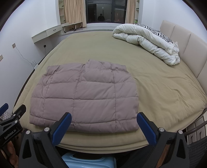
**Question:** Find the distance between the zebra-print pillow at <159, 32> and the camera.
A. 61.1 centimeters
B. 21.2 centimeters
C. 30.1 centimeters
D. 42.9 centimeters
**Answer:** A. 61.1 centimeters

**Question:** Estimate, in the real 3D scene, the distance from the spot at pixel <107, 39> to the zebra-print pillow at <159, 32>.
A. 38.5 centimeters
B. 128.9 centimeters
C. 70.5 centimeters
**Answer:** C. 70.5 centimeters

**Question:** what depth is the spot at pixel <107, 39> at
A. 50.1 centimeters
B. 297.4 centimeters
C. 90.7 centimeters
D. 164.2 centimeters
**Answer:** C. 90.7 centimeters

